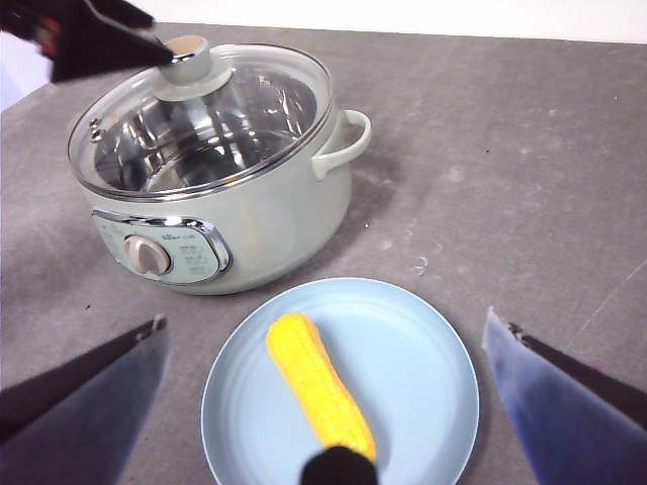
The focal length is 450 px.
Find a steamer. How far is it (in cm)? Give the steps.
Position in the image: (252, 228)
Edges: (112, 254), (330, 73)
Apparent size = √((330 − 112)² + (254 − 73)²) = 283 px
Real size ≈ 24.2 cm
Distance from the camera = focal length × real size ÷ apparent size = 450 × 24.2 ÷ 283 = 38.5 cm
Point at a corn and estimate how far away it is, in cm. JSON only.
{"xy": [318, 385], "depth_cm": 32.8}
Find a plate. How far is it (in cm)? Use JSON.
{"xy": [424, 364], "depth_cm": 35.7}
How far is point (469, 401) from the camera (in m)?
0.322
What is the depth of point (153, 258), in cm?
35.3
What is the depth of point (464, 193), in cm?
48.5
